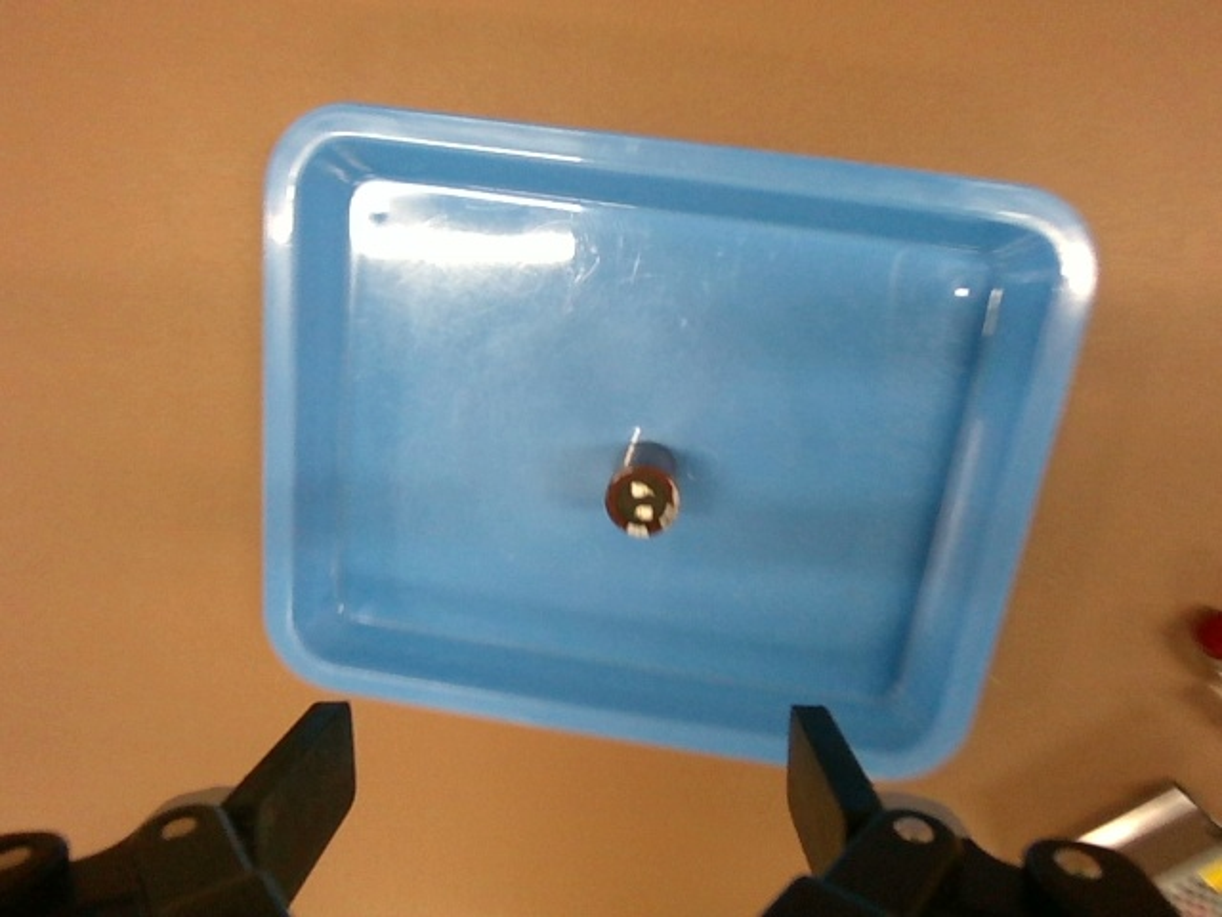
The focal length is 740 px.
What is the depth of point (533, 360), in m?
0.34
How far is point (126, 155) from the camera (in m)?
0.33
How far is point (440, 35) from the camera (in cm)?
30.9
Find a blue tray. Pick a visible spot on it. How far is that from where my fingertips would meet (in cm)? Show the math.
Where the fingertips would meet: pixel (570, 746), depth ≈ 16.4 cm
Blue tray: pixel (506, 300), depth ≈ 33.3 cm
Forward = object depth - fingertip depth = 33.3 - 16.4 = 16.9 cm
Right of the fingertips ≈ -3.9 cm
Down from the fingertips ≈ -13.7 cm
Straight-line distance = √(forward² + right² + down²) = √(16.9² + (-3.9)² + (-13.7)²) = 22.1 cm
